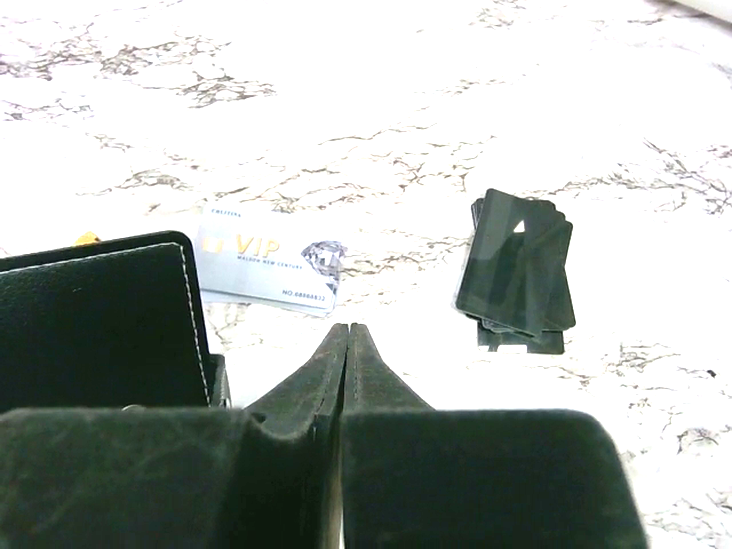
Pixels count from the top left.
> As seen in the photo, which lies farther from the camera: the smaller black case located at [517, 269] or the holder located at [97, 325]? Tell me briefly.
Looks like the smaller black case.
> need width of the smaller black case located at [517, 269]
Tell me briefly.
That'd be about 6.7 centimetres.
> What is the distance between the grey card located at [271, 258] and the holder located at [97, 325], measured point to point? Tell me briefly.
I get 15.3 centimetres.
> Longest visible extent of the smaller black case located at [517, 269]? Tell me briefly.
close to 9.8 centimetres
